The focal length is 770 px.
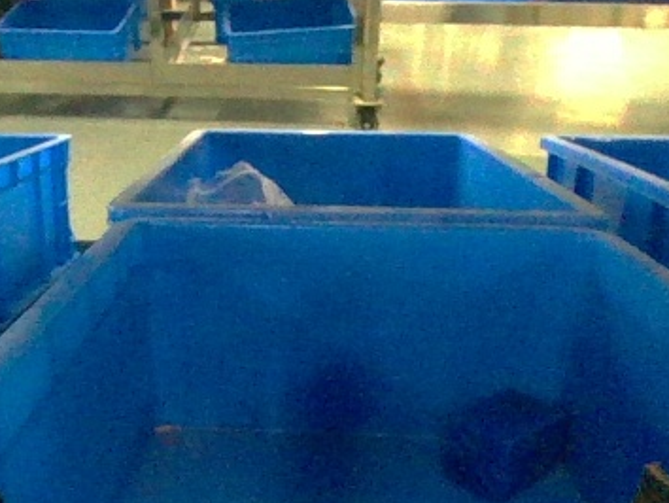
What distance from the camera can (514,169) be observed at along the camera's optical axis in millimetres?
742

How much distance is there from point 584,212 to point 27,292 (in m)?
0.571

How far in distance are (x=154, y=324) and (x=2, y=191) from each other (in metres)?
0.330

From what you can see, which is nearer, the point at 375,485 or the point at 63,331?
the point at 63,331

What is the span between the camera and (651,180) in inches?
27.32

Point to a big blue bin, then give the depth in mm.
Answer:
[84, 312], 371 mm

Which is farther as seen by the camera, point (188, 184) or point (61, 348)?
point (188, 184)

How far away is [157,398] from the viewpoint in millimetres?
531

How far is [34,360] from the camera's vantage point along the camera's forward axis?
299 millimetres

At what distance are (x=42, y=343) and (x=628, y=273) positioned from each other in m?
0.321

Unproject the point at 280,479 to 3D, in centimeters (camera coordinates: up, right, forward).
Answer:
(-14.9, -3.5, 48.7)

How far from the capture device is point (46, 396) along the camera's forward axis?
1.021 ft

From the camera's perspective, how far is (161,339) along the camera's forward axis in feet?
1.712

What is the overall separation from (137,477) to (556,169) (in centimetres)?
64.7

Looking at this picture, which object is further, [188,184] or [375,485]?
[188,184]

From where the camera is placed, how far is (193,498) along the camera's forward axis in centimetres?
46.0

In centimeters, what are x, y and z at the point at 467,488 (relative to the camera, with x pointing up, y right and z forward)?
(-15.1, 8.4, 48.2)

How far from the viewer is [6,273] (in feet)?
2.468
